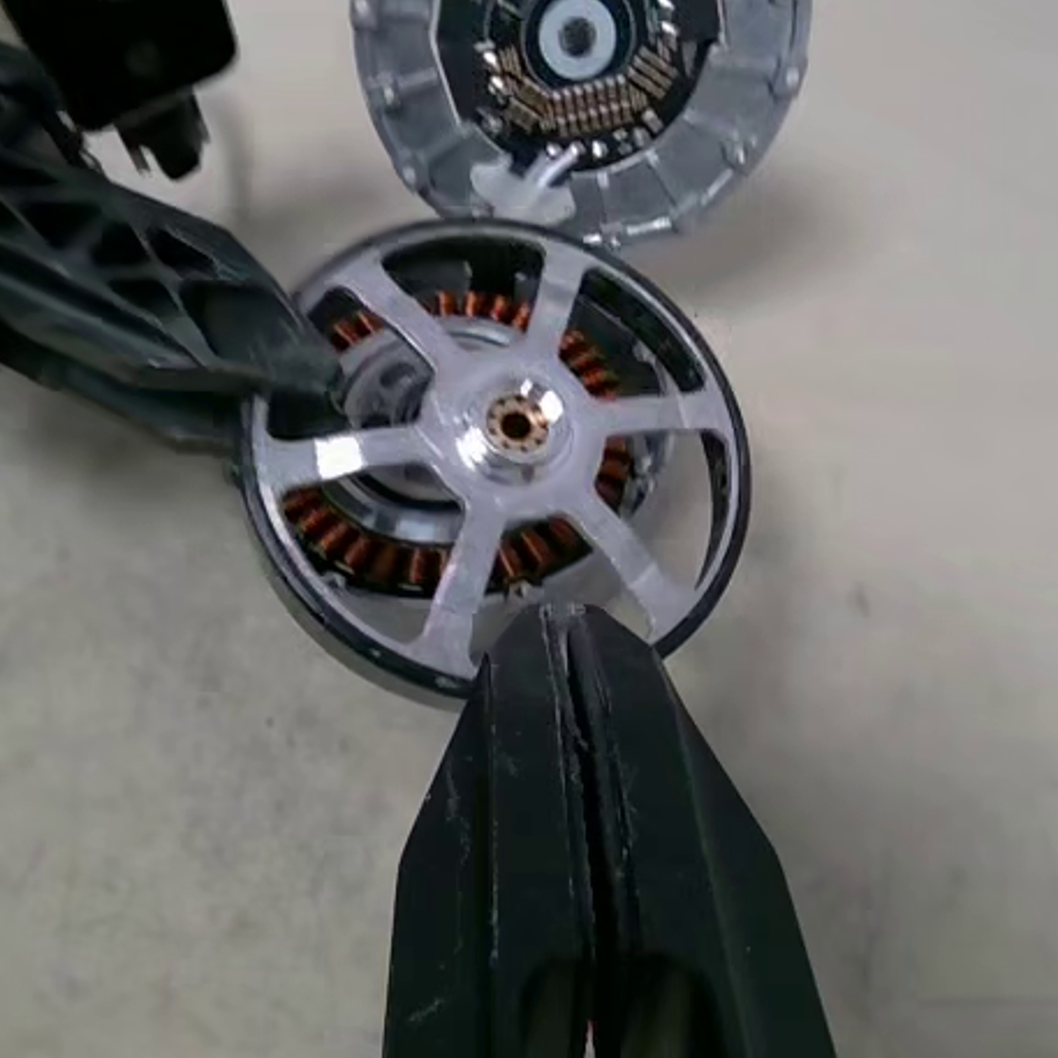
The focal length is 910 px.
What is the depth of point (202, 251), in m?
0.14
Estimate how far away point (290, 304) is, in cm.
14.1
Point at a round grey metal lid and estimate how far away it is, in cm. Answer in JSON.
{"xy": [582, 91], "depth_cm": 17.6}
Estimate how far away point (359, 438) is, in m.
0.14
